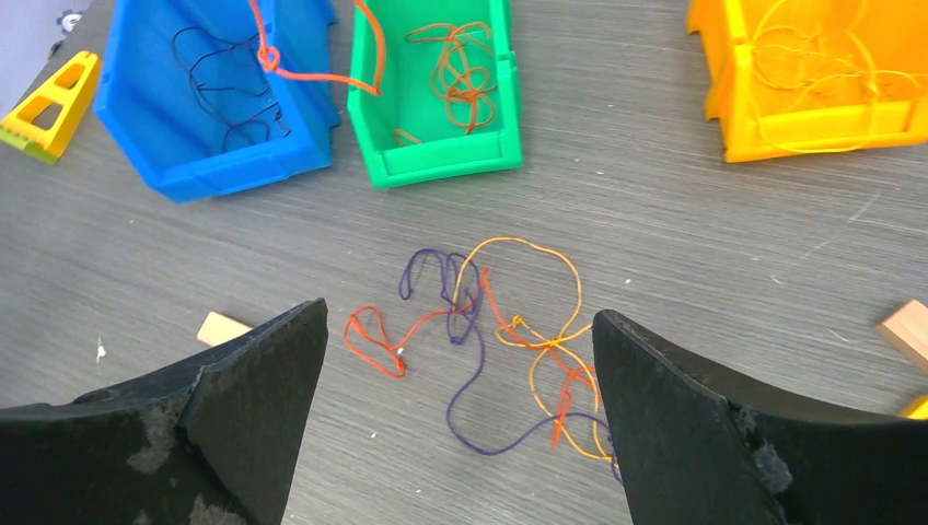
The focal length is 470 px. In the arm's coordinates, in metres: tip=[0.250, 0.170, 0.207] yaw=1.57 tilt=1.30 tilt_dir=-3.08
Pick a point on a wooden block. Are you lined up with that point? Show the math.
Wooden block: pixel (903, 328)
Where the gripper would land if lowered vertically: (526, 400)
Gap right in the image ≈ 0.227 m
Gap up in the image ≈ 0.032 m
Image right, in the arm's axes = (cos(yaw), sin(yaw)) = (cos(1.57), sin(1.57)) = (0.001, 1.000)
Image up, in the arm's axes = (-sin(yaw), cos(yaw)) = (-1.000, 0.001)
Move = gap right × image right + gap up × image up = 0.227 × (0.001, 1.000) + 0.032 × (-1.000, 0.001) = (-0.032, 0.227) m
Target = tip + move = (0.250, 0.170) + (-0.032, 0.227) = (0.218, 0.397) m
Distance to move = √((-0.032)² + 0.227²) = 0.229 m
Lined up (within 0.02 m)? 0.229 ≥ 0.02, so no
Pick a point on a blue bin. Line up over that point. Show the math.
Blue bin: pixel (220, 128)
Where the gripper would land if lowered vertically: (526, 400)
Gap right in the image ≈ -0.289 m
Gap up in the image ≈ 0.268 m
Image right, in the arm's axes = (cos(yaw), sin(yaw)) = (cos(1.57), sin(1.57)) = (0.001, 1.000)
Image up, in the arm's axes = (-sin(yaw), cos(yaw)) = (-1.000, 0.001)
Move = gap right × image right + gap up × image up = -0.289 × (0.001, 1.000) + 0.268 × (-1.000, 0.001) = (-0.268, -0.289) m
Target = tip + move = (0.250, 0.170) + (-0.268, -0.289) = (-0.018, -0.119) m
Distance to move = √((-0.268)² + (-0.289)²) = 0.394 m
Lined up to begin with (within 0.02 m)? 0.394 ≥ 0.02, so no
